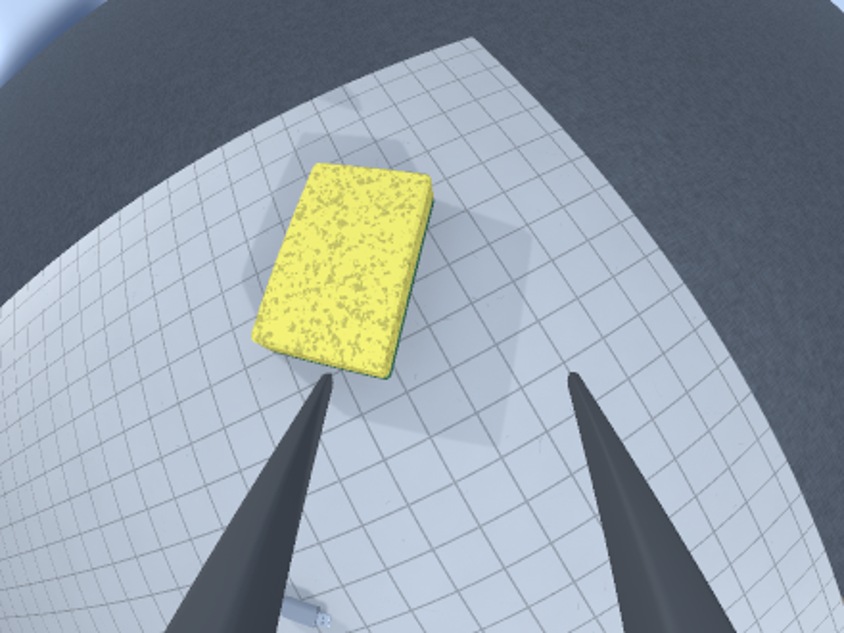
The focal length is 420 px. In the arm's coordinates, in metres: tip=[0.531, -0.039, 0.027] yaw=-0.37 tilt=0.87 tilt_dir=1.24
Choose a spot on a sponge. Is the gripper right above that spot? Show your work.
Sponge: pixel (348, 269)
Going straight down, the gripper lands at: (458, 411)
Error right in the image ≈ -0.054 m
Error up in the image ≈ 0.068 m
Image right, in the arm's axes = (cos(yaw), sin(yaw)) = (cos(-0.37), sin(-0.37)) = (0.932, -0.362)
Image up, in the arm's axes = (-sin(yaw), cos(yaw)) = (0.362, 0.932)
Move = error right * image right + error up * image up = -0.054 * (0.932, -0.362) + 0.068 * (0.362, 0.932) = (-0.026, 0.083) m
New position = tip + move = (0.531, -0.039) + (-0.026, 0.083) = (0.505, 0.044) m
Distance to move = sqrt((-0.026)^2 + 0.083^2) = 0.087 m
Lined up (within 0.02 m)? 0.087 >= 0.02, so no
